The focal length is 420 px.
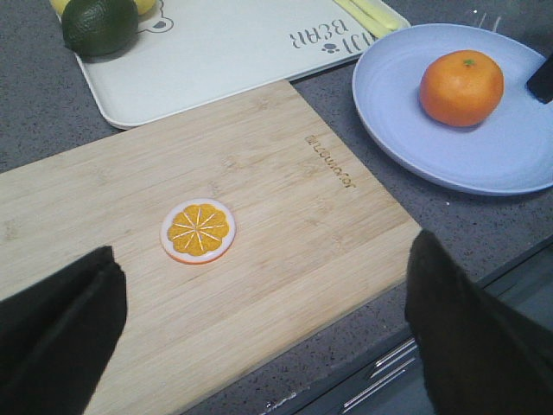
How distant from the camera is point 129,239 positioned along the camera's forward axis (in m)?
0.32

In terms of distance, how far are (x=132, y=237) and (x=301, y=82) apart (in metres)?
0.25

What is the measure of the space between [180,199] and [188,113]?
0.336ft

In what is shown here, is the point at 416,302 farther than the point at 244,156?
No

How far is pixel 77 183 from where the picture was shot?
351 mm

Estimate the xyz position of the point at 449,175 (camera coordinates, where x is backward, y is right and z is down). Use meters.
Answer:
(-0.389, 0.158, -0.012)

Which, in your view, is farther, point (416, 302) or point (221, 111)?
point (221, 111)

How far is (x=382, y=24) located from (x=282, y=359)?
16.59 inches

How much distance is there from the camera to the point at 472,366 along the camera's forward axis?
0.258ft

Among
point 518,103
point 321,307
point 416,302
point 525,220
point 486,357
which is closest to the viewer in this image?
point 486,357

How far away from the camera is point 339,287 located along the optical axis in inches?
12.09

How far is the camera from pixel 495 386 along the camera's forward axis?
2.83 inches

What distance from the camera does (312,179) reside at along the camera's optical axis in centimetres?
36.6

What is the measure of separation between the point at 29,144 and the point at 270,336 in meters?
0.29

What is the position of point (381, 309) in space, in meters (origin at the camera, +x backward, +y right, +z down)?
(-0.311, 0.076, 0.089)

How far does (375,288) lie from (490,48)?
13.12 inches

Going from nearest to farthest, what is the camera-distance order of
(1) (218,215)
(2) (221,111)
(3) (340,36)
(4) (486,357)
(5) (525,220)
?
1. (4) (486,357)
2. (1) (218,215)
3. (5) (525,220)
4. (2) (221,111)
5. (3) (340,36)

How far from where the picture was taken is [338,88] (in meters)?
0.47

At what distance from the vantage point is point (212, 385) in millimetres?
264

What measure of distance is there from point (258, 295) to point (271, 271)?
2.0 centimetres

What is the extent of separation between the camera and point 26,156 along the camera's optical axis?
38.6 centimetres

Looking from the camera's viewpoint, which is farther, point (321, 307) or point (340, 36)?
point (340, 36)

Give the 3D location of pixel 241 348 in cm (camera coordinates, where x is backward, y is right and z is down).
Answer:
(-27.8, -2.3, 10.5)
